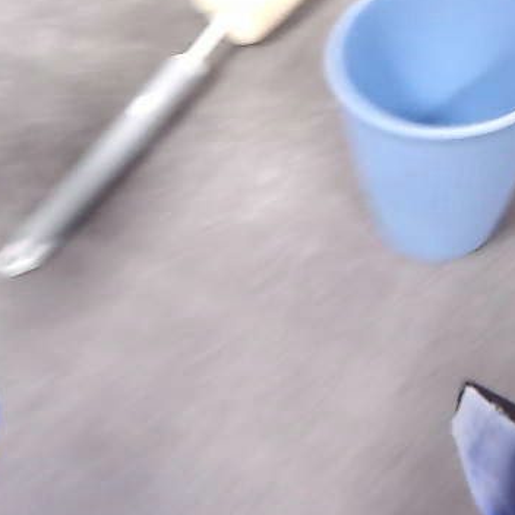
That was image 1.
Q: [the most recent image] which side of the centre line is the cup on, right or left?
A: right
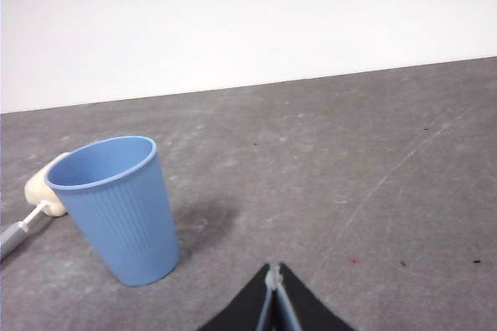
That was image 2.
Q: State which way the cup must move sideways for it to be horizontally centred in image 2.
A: right
